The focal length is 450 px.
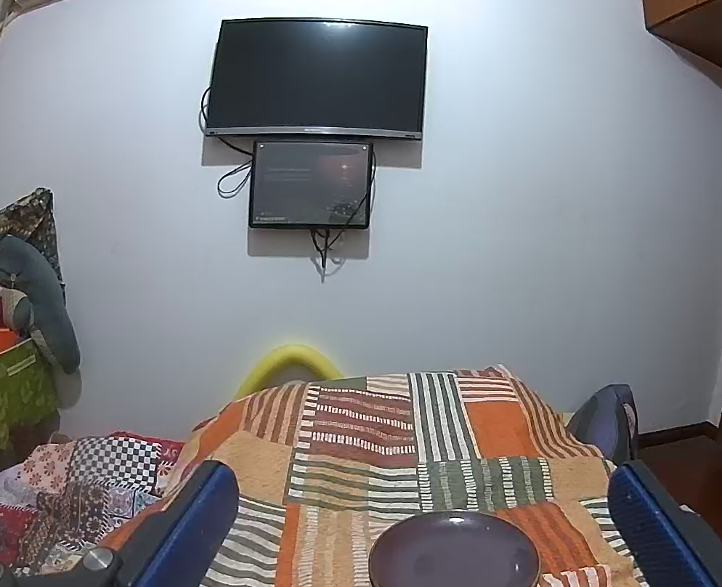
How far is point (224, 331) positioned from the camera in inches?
59.74

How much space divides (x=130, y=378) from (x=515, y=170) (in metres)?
1.62

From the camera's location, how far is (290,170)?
4.571ft

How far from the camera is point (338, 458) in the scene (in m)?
0.66

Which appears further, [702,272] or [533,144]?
[702,272]

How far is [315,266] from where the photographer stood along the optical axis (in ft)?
4.99

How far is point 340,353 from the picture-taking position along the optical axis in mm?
1566

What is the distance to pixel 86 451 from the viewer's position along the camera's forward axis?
0.85 m

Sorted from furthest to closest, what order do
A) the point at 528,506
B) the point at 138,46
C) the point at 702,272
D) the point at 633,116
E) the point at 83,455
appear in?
the point at 702,272, the point at 633,116, the point at 138,46, the point at 83,455, the point at 528,506

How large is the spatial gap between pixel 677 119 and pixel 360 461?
202.3 centimetres

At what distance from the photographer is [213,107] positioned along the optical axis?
1350mm

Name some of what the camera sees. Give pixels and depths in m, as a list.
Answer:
- cloth-covered table [365, 435]: 0.720 m
- wall television [318, 79]: 1.371 m
- empty purple plate [455, 566]: 0.432 m

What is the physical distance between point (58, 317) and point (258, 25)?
122.1 centimetres

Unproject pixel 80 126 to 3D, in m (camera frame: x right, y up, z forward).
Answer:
(-1.076, 0.648, 1.363)

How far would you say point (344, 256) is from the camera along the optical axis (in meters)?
1.52

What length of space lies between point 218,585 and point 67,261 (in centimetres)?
146.6

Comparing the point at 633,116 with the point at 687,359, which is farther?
the point at 687,359

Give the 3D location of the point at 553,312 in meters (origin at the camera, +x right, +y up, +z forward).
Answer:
(0.744, -0.067, 1.624)
